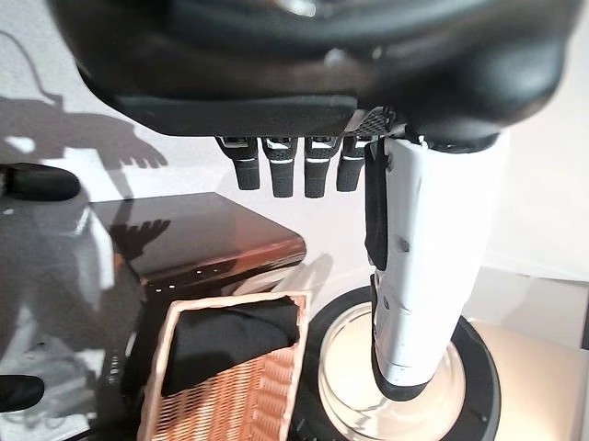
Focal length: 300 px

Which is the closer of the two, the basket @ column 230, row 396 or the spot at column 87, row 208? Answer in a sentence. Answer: From the camera's viewpoint, the closer of the basket @ column 230, row 396 and the spot at column 87, row 208 is the basket @ column 230, row 396.
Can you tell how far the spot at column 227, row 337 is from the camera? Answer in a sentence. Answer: Judging by eye, the spot at column 227, row 337 is 39.4 centimetres from the camera.
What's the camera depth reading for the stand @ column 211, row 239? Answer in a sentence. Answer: In camera coordinates, the stand @ column 211, row 239 has a depth of 47.0 centimetres.
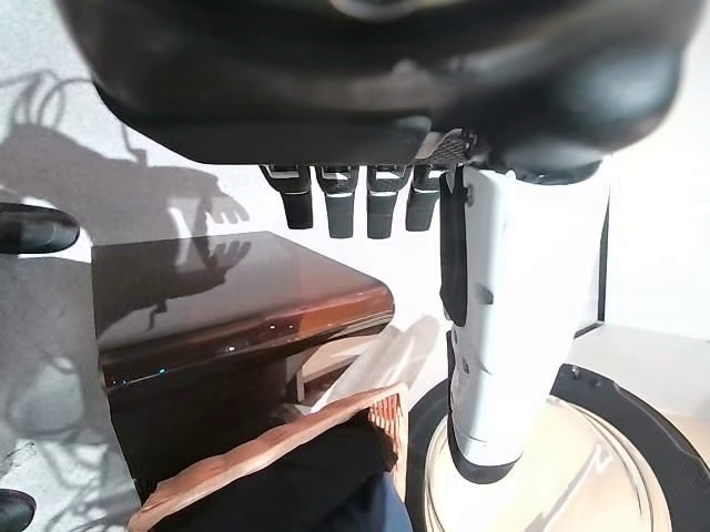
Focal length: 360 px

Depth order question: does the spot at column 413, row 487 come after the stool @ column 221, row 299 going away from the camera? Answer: yep
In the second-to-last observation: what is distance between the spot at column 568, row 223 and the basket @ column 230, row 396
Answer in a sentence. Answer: The 3D distance between the spot at column 568, row 223 and the basket @ column 230, row 396 comes to 166.8 centimetres.
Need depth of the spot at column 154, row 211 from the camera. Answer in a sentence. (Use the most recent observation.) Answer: The spot at column 154, row 211 appears at a camera distance of 55.0 centimetres.
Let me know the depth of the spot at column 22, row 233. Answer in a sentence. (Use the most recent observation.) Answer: The spot at column 22, row 233 has a depth from the camera of 43.6 centimetres.
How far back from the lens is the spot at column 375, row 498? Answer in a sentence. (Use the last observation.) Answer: Along the camera's viewing axis, the spot at column 375, row 498 is 34.5 centimetres out.
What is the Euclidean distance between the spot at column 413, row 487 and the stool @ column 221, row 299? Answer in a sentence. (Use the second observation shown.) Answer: The 3D distance between the spot at column 413, row 487 and the stool @ column 221, row 299 comes to 38.2 centimetres.
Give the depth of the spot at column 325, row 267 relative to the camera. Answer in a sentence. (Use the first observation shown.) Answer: Measured from the camera, the spot at column 325, row 267 is 109.2 centimetres away.
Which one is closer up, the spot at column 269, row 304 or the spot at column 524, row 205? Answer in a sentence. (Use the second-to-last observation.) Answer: Weighing the spot at column 269, row 304 against the spot at column 524, row 205 for camera distance, the nearer is the spot at column 269, row 304.
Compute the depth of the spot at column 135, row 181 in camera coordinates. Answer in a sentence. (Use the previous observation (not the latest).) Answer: The depth of the spot at column 135, row 181 is 63.2 centimetres.
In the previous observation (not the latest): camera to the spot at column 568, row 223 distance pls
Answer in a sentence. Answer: The distance from the camera to the spot at column 568, row 223 is 136.6 centimetres.
